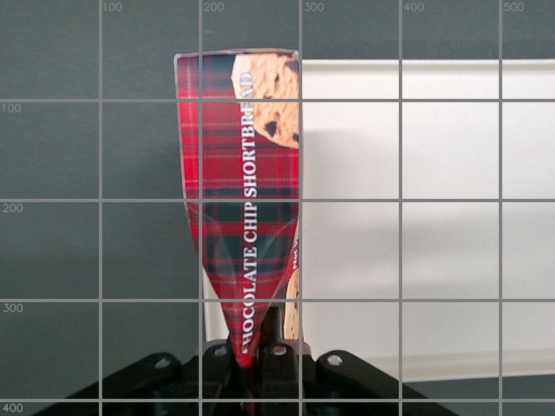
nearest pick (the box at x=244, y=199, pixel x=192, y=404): pixel x=192, y=404
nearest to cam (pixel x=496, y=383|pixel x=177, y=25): pixel x=177, y=25
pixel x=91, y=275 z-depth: 0.28 m
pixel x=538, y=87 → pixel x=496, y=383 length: 0.27 m
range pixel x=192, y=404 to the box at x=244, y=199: 0.06 m
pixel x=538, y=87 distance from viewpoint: 0.28 m
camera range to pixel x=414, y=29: 0.27 m
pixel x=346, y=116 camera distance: 0.28 m
